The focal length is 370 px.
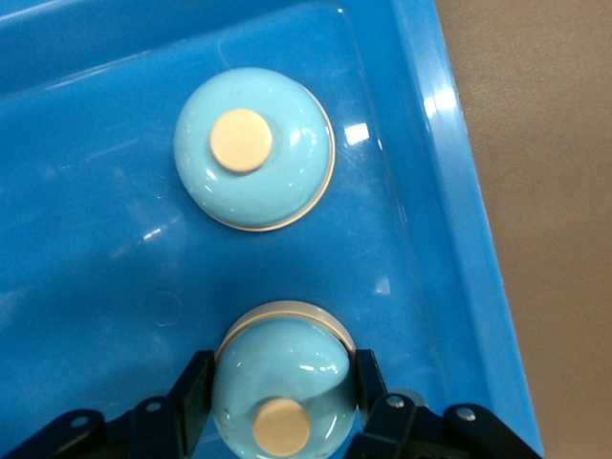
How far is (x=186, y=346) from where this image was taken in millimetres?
172

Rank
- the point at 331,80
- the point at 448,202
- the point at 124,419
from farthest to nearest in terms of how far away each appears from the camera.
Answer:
1. the point at 331,80
2. the point at 448,202
3. the point at 124,419

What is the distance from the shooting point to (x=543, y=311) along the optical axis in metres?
0.168

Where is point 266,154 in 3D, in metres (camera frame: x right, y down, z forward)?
(-0.014, -0.025, 0.120)

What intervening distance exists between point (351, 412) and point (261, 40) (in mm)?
154

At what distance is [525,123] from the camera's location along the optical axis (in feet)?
0.528

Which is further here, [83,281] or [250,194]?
[83,281]

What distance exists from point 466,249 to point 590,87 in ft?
0.320

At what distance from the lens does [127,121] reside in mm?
162

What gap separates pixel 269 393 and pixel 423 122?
0.110 m

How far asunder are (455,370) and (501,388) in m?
0.021

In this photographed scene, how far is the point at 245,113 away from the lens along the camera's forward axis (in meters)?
0.119

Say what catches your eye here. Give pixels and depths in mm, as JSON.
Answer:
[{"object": "light blue bell", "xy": [279, 397], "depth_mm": 127}]

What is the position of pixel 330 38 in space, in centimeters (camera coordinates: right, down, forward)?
(0.9, -8.1, 15.5)

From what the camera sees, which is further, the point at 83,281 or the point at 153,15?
the point at 83,281

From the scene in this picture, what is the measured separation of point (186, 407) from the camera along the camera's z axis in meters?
0.120

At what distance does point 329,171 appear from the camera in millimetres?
151

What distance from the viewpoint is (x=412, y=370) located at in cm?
16.9
